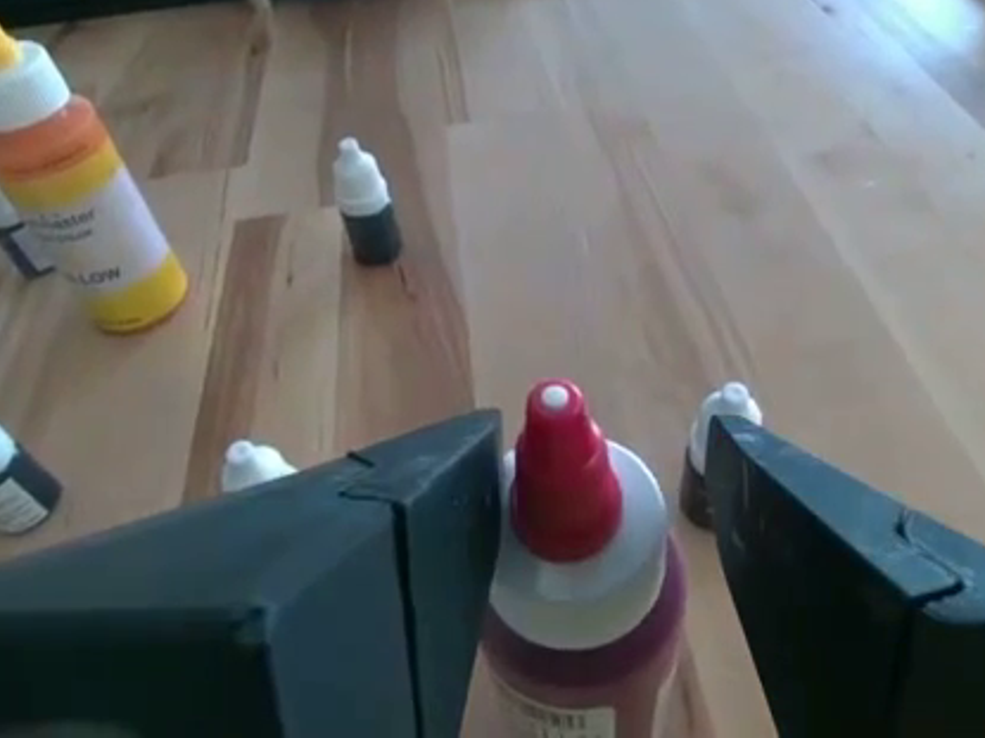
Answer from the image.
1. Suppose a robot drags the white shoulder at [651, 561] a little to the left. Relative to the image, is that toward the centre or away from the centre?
toward the centre
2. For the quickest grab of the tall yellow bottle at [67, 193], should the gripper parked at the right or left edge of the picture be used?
left
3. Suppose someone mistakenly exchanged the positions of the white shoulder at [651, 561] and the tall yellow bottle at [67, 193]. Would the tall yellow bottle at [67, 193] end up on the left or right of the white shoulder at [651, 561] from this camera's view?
right
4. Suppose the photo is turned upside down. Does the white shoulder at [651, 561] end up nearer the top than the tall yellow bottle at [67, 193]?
yes
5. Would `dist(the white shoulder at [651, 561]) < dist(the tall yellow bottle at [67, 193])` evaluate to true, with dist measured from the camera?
yes
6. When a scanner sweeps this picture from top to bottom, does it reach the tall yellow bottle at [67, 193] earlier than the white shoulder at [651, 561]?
yes
